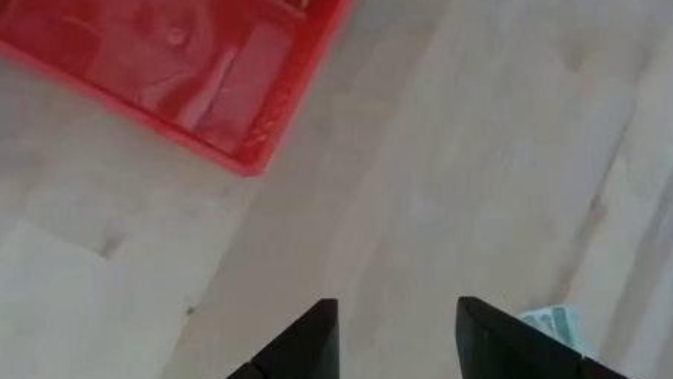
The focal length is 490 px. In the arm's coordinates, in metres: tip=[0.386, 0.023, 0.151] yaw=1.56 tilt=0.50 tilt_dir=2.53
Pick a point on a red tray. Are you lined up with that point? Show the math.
Red tray: pixel (153, 36)
Where the gripper would land: (286, 281)
Gap right in the picture ≈ -0.068 m
Gap up in the picture ≈ 0.122 m
Picture right, in the arm's axes = (cos(yaw), sin(yaw)) = (cos(1.56), sin(1.56)) = (0.011, 1.000)
Picture up, in the arm's axes = (-sin(yaw), cos(yaw)) = (-1.000, 0.011)
Move = gap right × picture right + gap up × picture up = -0.068 × (0.011, 1.000) + 0.122 × (-1.000, 0.011) = (-0.123, -0.067) m
Goal = tip + move = (0.386, 0.023) + (-0.123, -0.067) = (0.263, -0.044) m
Distance to move = √((-0.123)² + (-0.067)²) = 0.140 m
Lined up (within 0.02 m)? 0.140 ≥ 0.02, so no
